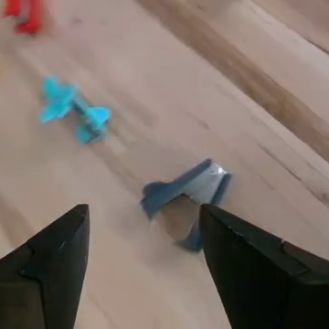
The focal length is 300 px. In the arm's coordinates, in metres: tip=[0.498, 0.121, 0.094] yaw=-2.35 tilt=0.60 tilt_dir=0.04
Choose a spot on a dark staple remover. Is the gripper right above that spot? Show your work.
Dark staple remover: pixel (203, 185)
Going straight down, the gripper lands at: (199, 199)
Gap right in the image: about 0.002 m
Gap up in the image: about 0.009 m
Image right, in the arm's axes = (cos(yaw), sin(yaw)) = (cos(-2.35), sin(-2.35)) = (-0.703, -0.711)
Image up, in the arm's axes = (-sin(yaw), cos(yaw)) = (0.711, -0.703)
Move = gap right * image right + gap up * image up = 0.002 * (-0.703, -0.711) + 0.009 * (0.711, -0.703) = (0.005, -0.008) m
New position = tip + move = (0.498, 0.121) + (0.005, -0.008) = (0.503, 0.113) m
Distance to move = sqrt(0.005^2 + (-0.008)^2) = 0.009 m
Lined up (within 0.02 m)? 0.009 < 0.02, so yes
